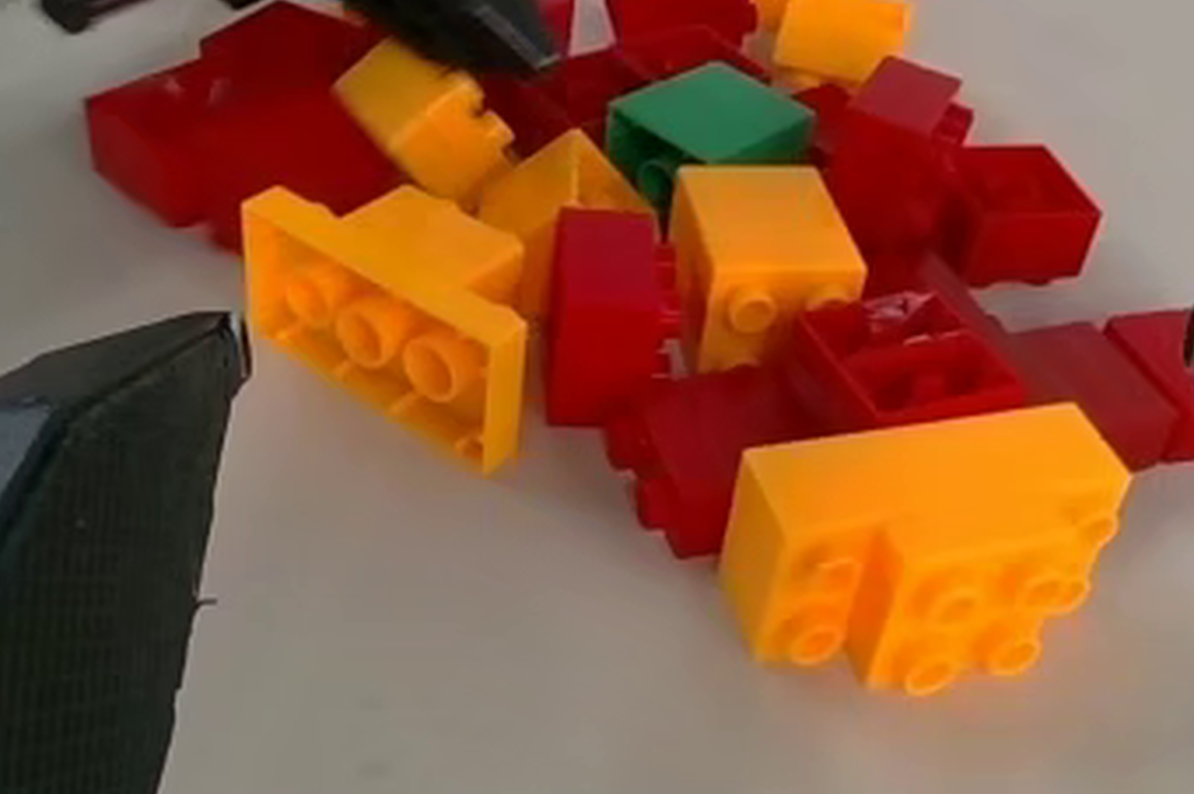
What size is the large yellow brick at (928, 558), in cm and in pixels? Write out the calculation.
Real size ≈ 6.5 cm
Edges: (726, 587), (1118, 531)
Size in pixels = sqrt((1118 - 726)^2 + (587 - 531)^2) = 396 px
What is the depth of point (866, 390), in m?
0.241
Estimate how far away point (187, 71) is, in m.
0.307
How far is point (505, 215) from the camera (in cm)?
28.7
